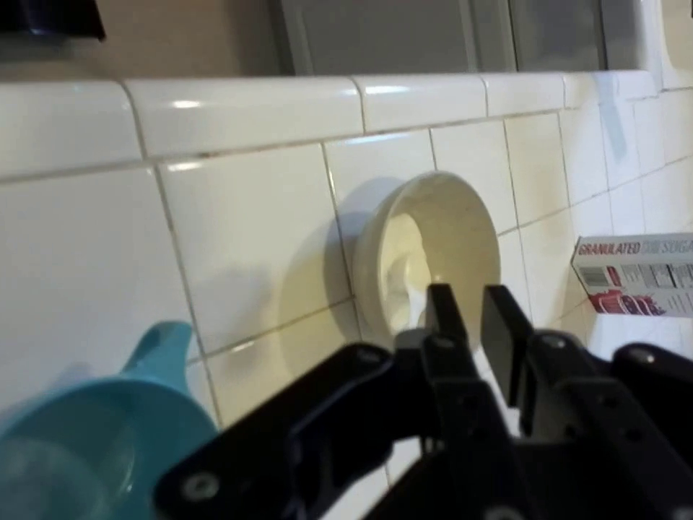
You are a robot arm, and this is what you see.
Tell me the distance from the viewpoint to the spot at pixel column 517, row 118. A rough figure will do. Answer: approximately 50 centimetres
Tell me the distance from the viewpoint to the pale bowl located at column 465, row 220. A rough figure will do. Answer: approximately 37 centimetres
Tell me the distance from the viewpoint to the spot at pixel column 195, row 30. A rough figure will do. Answer: approximately 121 centimetres
Tell me the distance from the viewpoint to the spot at pixel column 529, row 107. A rough figure will do. Answer: approximately 51 centimetres
Tell me the distance from the viewpoint to the spot at pixel column 439, row 315. A rough figure will do. Answer: approximately 14 centimetres
